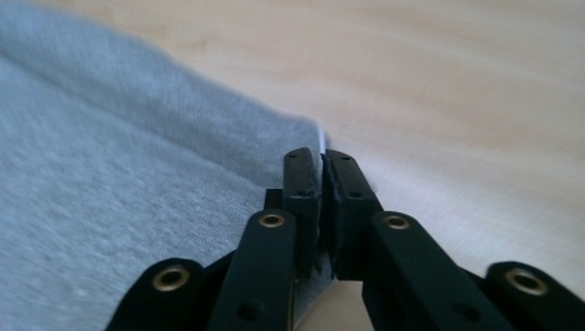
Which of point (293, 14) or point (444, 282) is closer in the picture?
point (444, 282)

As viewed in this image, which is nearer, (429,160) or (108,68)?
(108,68)

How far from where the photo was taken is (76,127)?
130 millimetres

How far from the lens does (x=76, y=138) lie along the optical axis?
125 millimetres

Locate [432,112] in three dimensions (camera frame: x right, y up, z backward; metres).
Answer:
(0.072, 0.027, -0.154)

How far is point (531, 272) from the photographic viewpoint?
0.060 m

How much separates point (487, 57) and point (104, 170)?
19.7 cm

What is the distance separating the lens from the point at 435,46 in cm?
17.2

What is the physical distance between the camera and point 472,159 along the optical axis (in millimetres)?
142

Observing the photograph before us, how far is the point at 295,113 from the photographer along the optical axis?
16.0 cm

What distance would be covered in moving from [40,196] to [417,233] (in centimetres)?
13.2

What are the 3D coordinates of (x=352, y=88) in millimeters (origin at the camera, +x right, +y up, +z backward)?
(33, 42, -164)

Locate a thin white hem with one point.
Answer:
(322, 148)

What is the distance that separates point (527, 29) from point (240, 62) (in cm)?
16.7

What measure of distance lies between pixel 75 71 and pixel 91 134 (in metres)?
0.039

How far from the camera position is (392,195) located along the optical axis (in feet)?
0.452

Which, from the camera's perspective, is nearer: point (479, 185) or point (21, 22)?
point (479, 185)

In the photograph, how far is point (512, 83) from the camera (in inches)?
6.19
